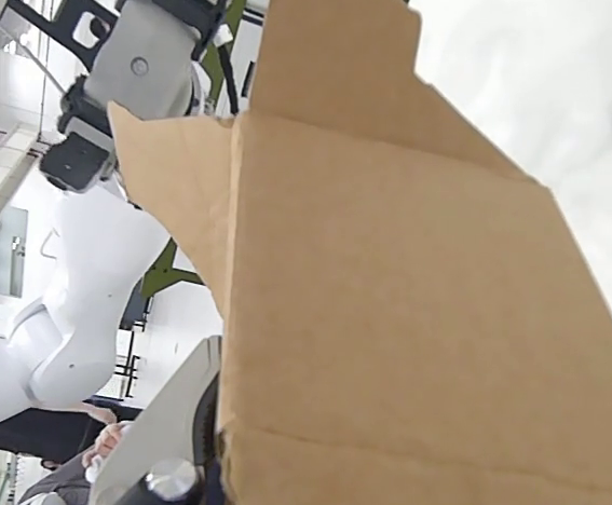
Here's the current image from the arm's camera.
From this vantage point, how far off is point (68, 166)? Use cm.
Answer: It's roughly 20.4 cm from the lens.
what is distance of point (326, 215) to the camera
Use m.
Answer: Point (326, 215) sits about 0.095 m away.
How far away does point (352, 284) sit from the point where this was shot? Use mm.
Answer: The depth is 86 mm.
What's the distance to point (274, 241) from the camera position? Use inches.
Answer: That's 3.5 in.
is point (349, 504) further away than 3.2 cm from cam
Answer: Yes
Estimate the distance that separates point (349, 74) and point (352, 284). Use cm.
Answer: Around 5.4 cm.
